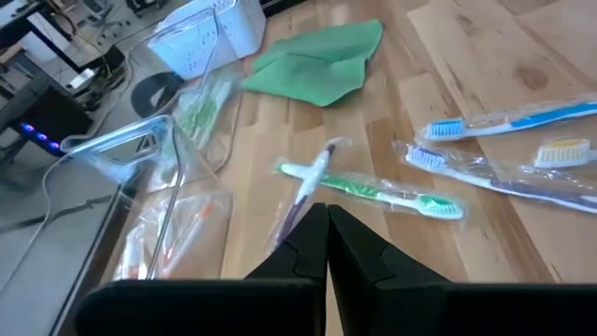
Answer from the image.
At what distance from the camera does the surface at [58, 125] appear?
About 276.0 cm.
how much behind the surface at [347, 315] is the surface at [145, 126]
About 20.8 cm.
How far is the surface at [414, 274] from me, looking through this camera?
About 6.0 cm.
i need the depth for the surface at [433, 273]
About 6.1 cm.
The surface at [490, 51] closer than the surface at [382, 231]?
No.
Measure how far the surface at [347, 315] and the surface at [414, 274] are from each other.
About 2.8 cm.
